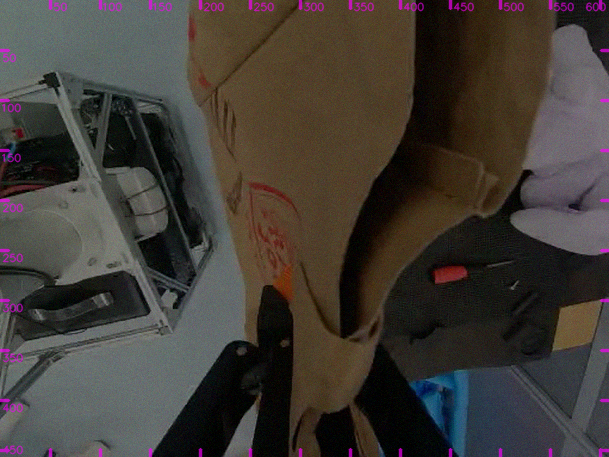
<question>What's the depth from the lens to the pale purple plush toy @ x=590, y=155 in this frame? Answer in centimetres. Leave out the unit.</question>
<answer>35.3</answer>
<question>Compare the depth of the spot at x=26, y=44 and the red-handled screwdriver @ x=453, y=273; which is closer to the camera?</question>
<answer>red-handled screwdriver @ x=453, y=273</answer>
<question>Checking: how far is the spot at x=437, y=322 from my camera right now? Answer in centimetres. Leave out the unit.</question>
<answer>58.5</answer>
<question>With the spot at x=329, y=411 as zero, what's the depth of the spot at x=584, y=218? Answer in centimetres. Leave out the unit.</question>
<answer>26.3</answer>
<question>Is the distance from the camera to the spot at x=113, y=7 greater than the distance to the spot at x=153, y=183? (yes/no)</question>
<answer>yes</answer>
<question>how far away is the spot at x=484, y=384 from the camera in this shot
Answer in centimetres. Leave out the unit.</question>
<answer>115.6</answer>
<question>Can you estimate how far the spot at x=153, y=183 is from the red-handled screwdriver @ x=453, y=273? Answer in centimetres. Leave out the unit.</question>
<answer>69.2</answer>
